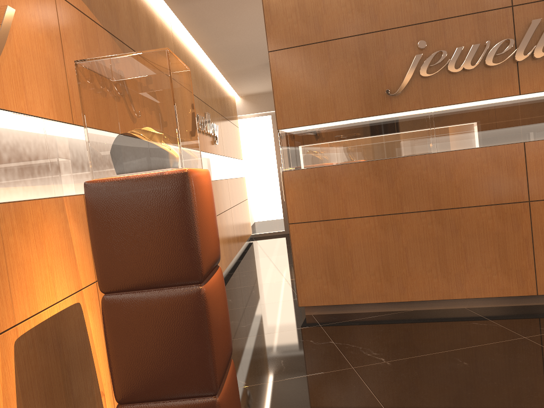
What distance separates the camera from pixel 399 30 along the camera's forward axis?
166 inches

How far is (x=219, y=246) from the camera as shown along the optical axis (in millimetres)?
2328

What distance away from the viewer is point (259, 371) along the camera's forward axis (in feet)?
11.4

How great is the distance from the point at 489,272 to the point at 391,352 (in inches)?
52.9

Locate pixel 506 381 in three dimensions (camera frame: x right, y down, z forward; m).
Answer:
(1.44, 1.09, 2.90)

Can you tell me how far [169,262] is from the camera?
196cm

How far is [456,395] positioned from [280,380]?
1155mm

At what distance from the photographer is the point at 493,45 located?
13.3ft

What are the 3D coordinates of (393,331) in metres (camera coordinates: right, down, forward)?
(1.02, 1.07, 3.96)

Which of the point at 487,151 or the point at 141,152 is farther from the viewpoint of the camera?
the point at 487,151

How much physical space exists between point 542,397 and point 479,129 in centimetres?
230

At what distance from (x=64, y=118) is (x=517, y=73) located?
3596 millimetres

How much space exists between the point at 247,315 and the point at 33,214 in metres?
3.07

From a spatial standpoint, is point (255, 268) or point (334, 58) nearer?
point (334, 58)

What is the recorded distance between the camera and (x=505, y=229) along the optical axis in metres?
4.15

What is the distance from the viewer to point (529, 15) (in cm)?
396

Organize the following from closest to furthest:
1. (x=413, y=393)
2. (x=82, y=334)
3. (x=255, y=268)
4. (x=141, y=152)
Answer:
(x=141, y=152)
(x=82, y=334)
(x=413, y=393)
(x=255, y=268)

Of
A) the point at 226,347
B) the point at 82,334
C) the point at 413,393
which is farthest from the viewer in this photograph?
the point at 413,393

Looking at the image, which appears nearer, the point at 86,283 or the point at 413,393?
the point at 86,283

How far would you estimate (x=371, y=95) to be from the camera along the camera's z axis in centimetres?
431

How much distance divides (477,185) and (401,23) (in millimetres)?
1585

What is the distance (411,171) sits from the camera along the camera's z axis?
4290mm

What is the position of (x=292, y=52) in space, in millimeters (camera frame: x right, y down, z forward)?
(198, -1433, 4451)
